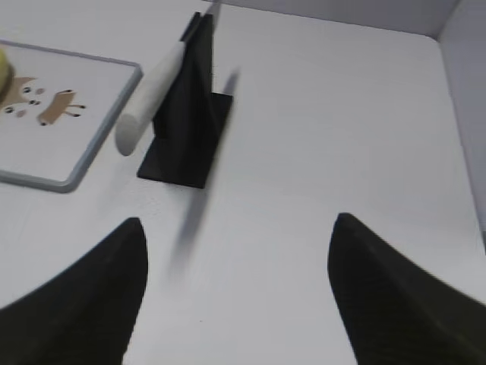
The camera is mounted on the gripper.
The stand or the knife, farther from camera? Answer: stand
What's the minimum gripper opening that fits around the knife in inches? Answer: 0.9
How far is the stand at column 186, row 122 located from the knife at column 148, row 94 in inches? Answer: 4.2
